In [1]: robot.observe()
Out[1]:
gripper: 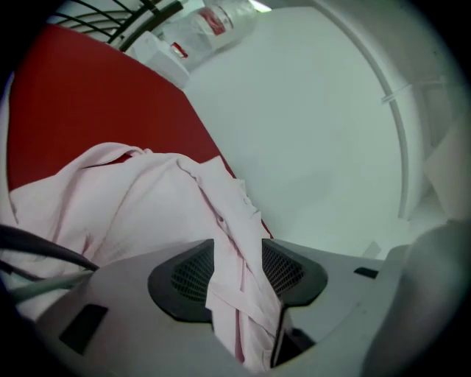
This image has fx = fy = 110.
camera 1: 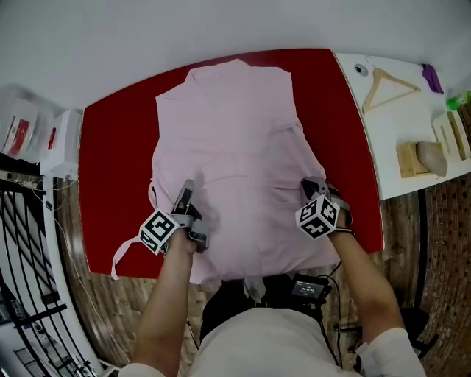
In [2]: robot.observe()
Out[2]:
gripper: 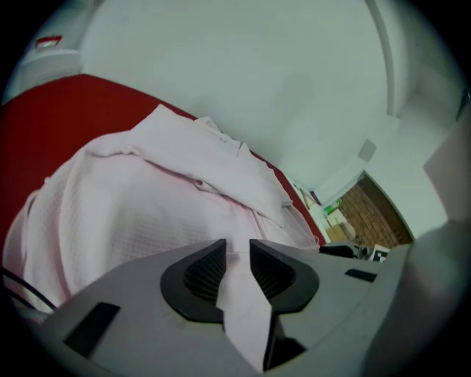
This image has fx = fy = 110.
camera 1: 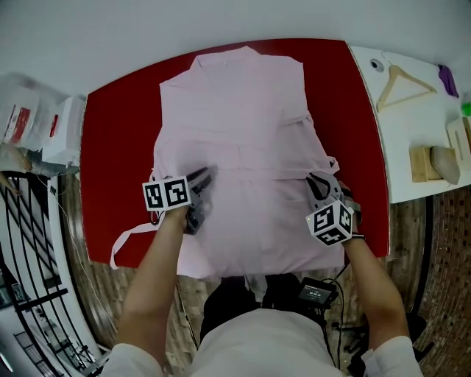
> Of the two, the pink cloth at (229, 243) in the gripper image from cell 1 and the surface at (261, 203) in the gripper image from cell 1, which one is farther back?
Between the pink cloth at (229, 243) in the gripper image from cell 1 and the surface at (261, 203) in the gripper image from cell 1, the more distant from the lens is the surface at (261, 203) in the gripper image from cell 1.
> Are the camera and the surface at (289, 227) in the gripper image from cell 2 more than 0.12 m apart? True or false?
True.
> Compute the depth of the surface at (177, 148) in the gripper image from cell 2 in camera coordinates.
The depth of the surface at (177, 148) in the gripper image from cell 2 is 0.172 m.
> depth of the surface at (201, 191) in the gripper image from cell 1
Measured from the camera, the surface at (201, 191) in the gripper image from cell 1 is 0.231 m away.
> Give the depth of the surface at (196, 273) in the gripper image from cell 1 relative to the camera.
The surface at (196, 273) in the gripper image from cell 1 has a depth from the camera of 0.065 m.
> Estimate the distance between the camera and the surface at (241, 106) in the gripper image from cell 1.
The range from the camera to the surface at (241, 106) in the gripper image from cell 1 is 0.484 m.
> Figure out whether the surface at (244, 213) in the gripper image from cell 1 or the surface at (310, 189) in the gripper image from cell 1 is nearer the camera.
Between the surface at (310, 189) in the gripper image from cell 1 and the surface at (244, 213) in the gripper image from cell 1, the one closer to the camera is the surface at (244, 213) in the gripper image from cell 1.
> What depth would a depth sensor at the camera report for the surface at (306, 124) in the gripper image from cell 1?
The surface at (306, 124) in the gripper image from cell 1 sits 0.472 m from the camera.
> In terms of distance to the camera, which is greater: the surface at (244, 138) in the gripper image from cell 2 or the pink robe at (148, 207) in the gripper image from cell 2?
Of the surface at (244, 138) in the gripper image from cell 2 and the pink robe at (148, 207) in the gripper image from cell 2, the one farther from the camera is the surface at (244, 138) in the gripper image from cell 2.
